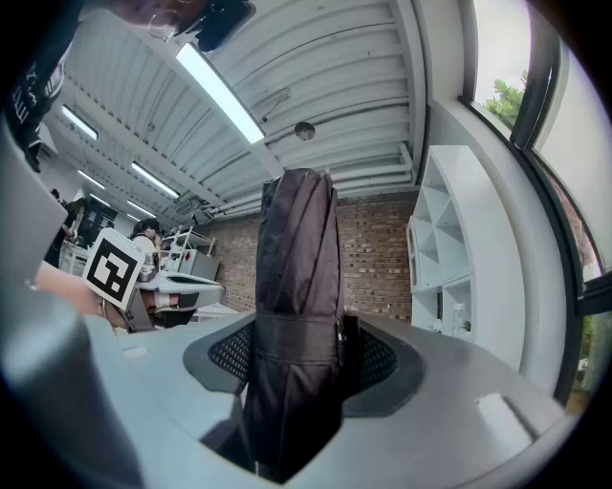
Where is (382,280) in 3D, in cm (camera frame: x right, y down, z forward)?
(80.4, 40.5, 137.6)

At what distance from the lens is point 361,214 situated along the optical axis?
175.9 cm

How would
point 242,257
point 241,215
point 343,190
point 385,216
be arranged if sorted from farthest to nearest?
point 241,215 > point 242,257 > point 343,190 > point 385,216

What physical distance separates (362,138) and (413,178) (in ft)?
2.49

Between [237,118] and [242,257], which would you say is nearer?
[237,118]

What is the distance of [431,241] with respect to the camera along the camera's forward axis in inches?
31.18

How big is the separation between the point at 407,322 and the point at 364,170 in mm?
1649

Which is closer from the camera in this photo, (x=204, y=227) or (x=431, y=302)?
(x=431, y=302)

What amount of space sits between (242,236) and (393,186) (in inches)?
101.79

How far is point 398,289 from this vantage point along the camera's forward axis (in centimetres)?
126.8

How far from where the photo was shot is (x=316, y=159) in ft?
6.12

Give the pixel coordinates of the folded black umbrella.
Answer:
(297, 259)

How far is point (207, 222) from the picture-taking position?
3.52 metres

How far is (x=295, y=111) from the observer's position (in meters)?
1.24

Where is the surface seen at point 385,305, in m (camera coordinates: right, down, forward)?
(0.810, 0.639, 1.267)

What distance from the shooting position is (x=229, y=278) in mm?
2358

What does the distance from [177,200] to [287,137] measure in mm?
3518

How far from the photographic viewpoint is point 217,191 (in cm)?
276.0
